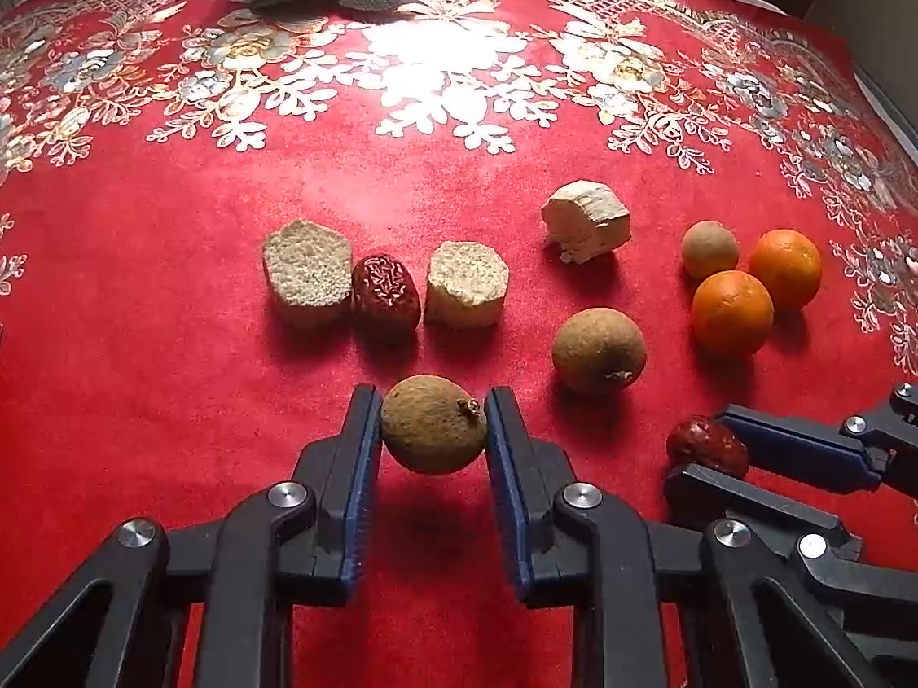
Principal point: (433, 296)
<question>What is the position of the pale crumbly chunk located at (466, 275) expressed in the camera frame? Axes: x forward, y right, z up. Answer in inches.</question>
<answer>6.1, 0.4, 0.1</answer>
